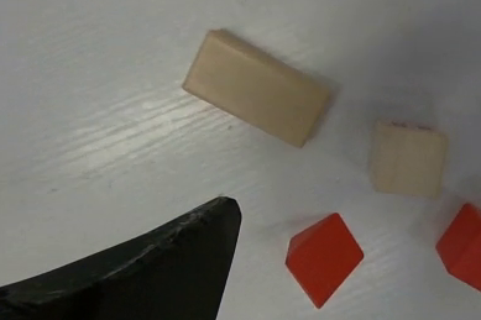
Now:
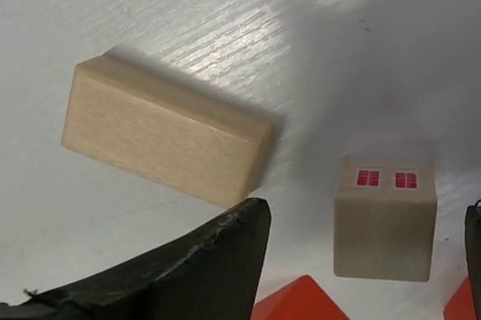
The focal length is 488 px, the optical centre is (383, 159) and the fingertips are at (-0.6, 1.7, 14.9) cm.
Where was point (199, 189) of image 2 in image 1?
[277, 131]
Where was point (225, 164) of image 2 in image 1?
[300, 112]
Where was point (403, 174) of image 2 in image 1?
[423, 126]
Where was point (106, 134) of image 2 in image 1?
[219, 82]
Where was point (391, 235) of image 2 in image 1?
[414, 163]
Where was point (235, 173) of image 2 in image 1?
[306, 119]
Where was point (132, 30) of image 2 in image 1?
[244, 15]
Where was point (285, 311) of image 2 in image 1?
[320, 237]
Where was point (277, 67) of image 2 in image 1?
[340, 49]
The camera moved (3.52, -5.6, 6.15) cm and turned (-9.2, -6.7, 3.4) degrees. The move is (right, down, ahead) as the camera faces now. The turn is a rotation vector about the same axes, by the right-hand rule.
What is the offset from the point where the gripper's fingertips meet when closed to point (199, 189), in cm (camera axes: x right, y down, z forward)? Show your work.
Same point in image 1: (277, 131)
Lens distortion: small
Without the rotation = (277, 131) rotated by (9.2, 6.7, -3.4) degrees = (330, 57)
Shift in y = 57 - 189 = -132 px
Pixels from centre = 57 - 159 = -102 px
Depth = (focal length * move down - pixels from centre * move ahead) / shift = (488 * (-5.6) - (-102) * 6.15) / (-132) = (-2732.8 - (-627.3)) / (-132) = -2105.5 / (-132) = 16.0 cm
Right of the camera = (x - centre x) * depth / focal length = (199 - 383) * 16.0 / 488 = -6.0 cm
Down from the camera = (y - centre y) * depth / focal length = (189 - 159) * 16.0 / 488 = 1.0 cm
Offset = (right, down, depth) - fingertips = (-6.0, 1.0, 16.0) - (-0.6, 1.7, 14.9) = (-5.4, -0.7, 1.1) cm
Between the fingers? no
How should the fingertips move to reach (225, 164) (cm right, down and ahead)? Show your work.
Same point in image 1: (300, 112)
Lens distortion: small
Without the rotation = (300, 112) rotated by (9.2, 6.7, -3.4) degrees = (351, 36)
Shift in y = 36 - 164 = -128 px
Pixels from centre = 36 - 159 = -123 px
Depth = (focal length * move down - pixels from centre * move ahead) / shift = (488 * (-5.6) - (-123) * 6.15) / (-128) = (-2732.8 - (-756.45)) / (-128) = -1976.35 / (-128) = 15.4 cm
Right of the camera = (x - centre x) * depth / focal length = (225 - 383) * 15.4 / 488 = -5.0 cm
Down from the camera = (y - centre y) * depth / focal length = (164 - 159) * 15.4 / 488 = 0.2 cm
Offset = (right, down, depth) - fingertips = (-5.0, 0.2, 15.4) - (-0.6, 1.7, 14.9) = (-4.4, -1.5, 0.5) cm
Between the fingers? maybe
